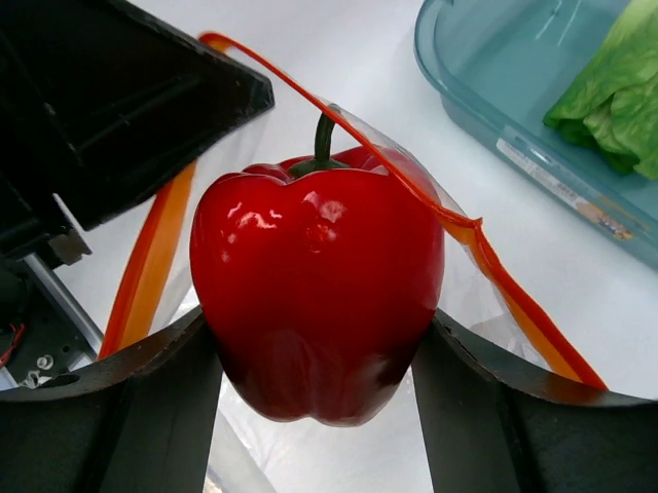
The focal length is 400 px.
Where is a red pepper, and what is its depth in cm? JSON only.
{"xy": [316, 256], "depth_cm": 9.4}
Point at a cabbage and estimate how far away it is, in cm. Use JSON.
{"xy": [607, 112], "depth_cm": 29.7}
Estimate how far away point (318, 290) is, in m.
0.097
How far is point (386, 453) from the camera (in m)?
0.322
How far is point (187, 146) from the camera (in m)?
0.139
